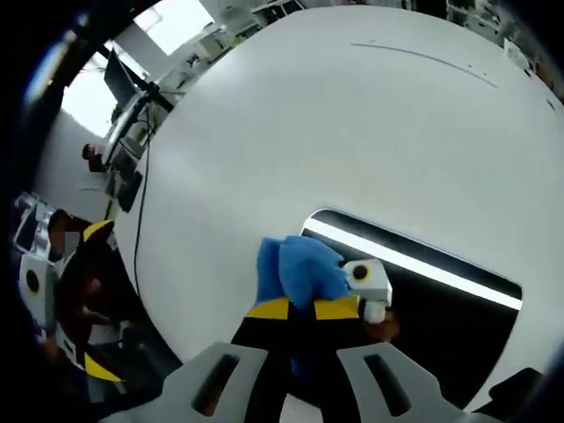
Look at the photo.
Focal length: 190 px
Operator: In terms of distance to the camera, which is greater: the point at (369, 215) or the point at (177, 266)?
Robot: the point at (177, 266)
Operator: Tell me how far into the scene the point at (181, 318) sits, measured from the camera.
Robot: about 170 mm
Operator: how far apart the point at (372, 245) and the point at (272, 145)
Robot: about 143 mm
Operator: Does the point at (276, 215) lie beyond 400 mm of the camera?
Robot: no
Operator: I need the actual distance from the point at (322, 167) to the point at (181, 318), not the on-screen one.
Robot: about 231 mm
